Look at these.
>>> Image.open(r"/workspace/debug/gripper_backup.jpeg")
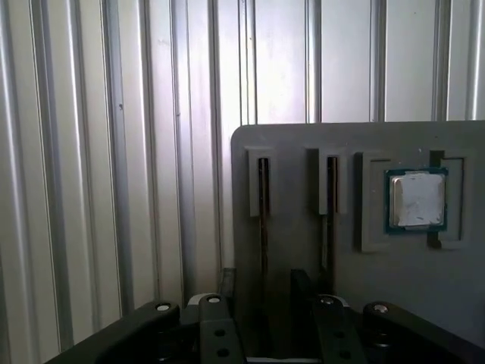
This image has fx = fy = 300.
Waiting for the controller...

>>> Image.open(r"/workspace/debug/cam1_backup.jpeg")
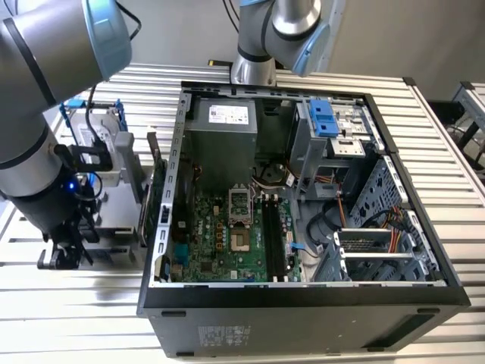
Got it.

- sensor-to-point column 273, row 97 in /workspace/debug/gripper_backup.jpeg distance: 178 millimeters.
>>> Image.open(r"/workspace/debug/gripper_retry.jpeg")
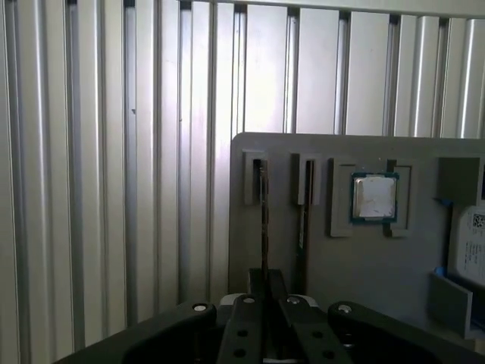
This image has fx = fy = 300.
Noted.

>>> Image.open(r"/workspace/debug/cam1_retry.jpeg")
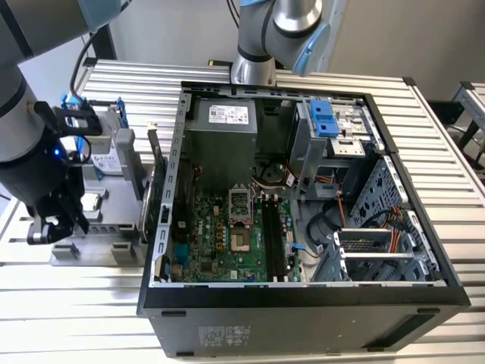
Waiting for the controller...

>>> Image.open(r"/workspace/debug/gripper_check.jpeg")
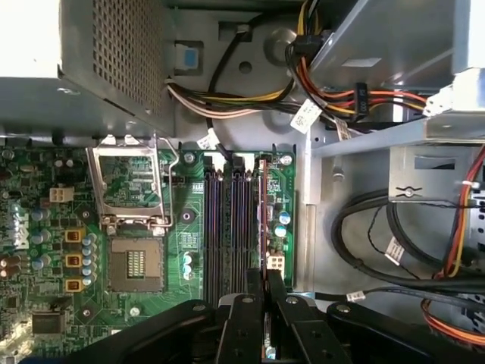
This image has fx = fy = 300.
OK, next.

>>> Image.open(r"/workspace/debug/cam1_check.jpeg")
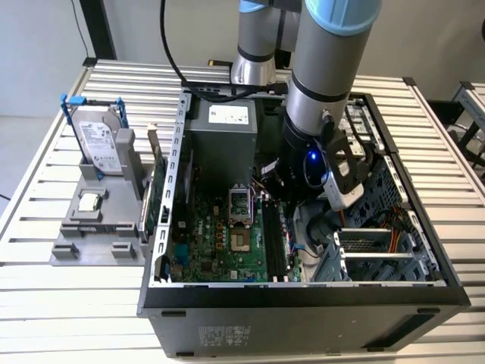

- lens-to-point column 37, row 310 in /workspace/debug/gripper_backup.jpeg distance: 187 millimeters.
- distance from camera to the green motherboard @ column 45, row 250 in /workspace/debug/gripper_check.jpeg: 223 millimeters.
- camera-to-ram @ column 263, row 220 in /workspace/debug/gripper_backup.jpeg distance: 171 millimeters.
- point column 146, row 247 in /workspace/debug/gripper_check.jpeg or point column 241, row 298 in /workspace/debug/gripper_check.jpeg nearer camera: Point column 241, row 298 in /workspace/debug/gripper_check.jpeg.
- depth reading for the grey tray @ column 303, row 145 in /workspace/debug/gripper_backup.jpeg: 172 millimeters.
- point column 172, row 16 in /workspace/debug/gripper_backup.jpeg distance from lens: 173 millimeters.
